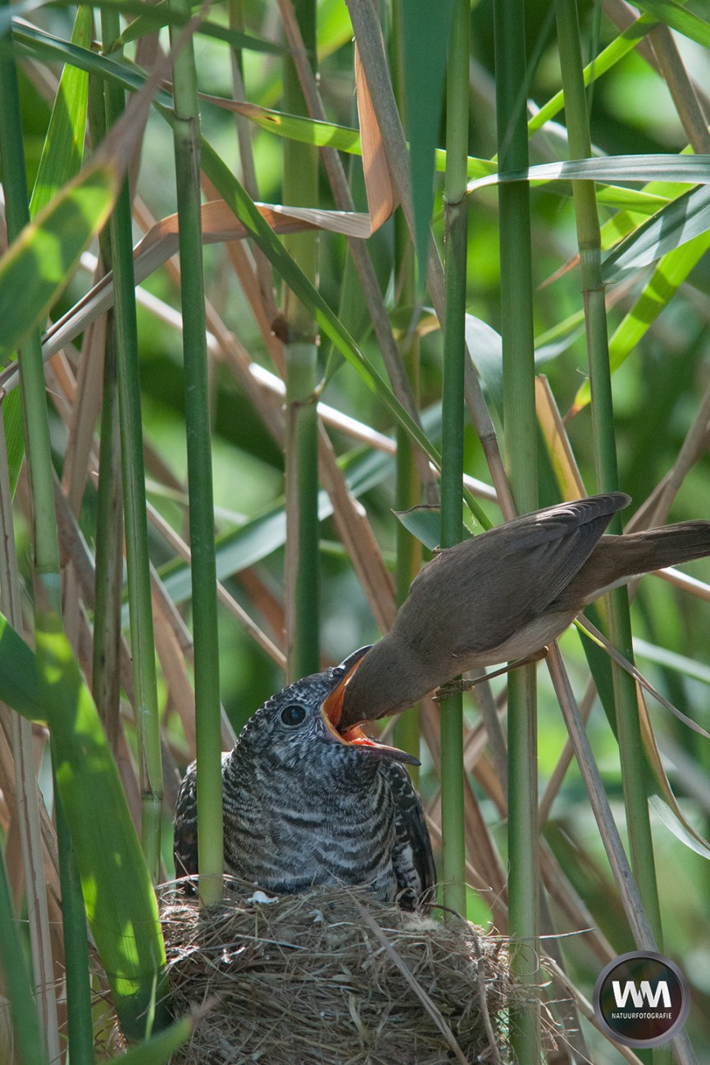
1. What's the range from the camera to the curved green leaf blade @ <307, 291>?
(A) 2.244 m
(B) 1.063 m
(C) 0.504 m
C
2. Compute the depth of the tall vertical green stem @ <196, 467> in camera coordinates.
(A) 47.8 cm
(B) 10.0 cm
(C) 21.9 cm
A
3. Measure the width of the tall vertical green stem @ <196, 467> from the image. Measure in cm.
0.6 cm
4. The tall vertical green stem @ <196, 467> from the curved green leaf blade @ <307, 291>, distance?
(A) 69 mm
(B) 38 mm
A
